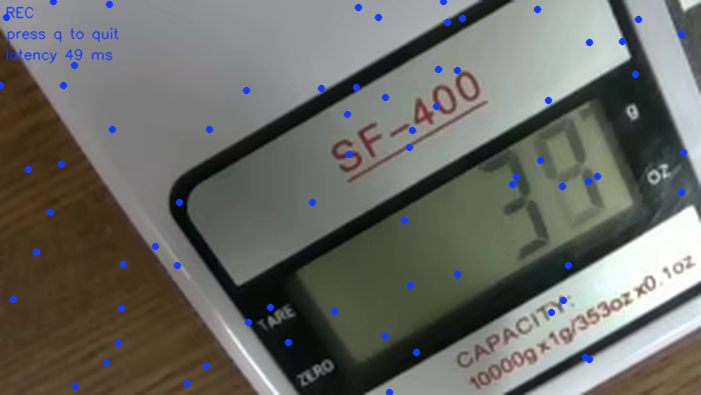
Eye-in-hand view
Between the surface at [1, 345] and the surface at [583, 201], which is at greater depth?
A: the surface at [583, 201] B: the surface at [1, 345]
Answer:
B: the surface at [1, 345]
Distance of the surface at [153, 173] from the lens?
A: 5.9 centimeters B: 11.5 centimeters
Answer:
B: 11.5 centimeters
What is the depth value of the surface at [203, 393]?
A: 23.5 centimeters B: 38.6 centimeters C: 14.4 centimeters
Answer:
C: 14.4 centimeters
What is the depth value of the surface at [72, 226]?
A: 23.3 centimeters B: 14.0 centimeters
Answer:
B: 14.0 centimeters
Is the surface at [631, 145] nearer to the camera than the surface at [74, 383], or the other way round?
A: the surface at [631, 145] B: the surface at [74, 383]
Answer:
A: the surface at [631, 145]
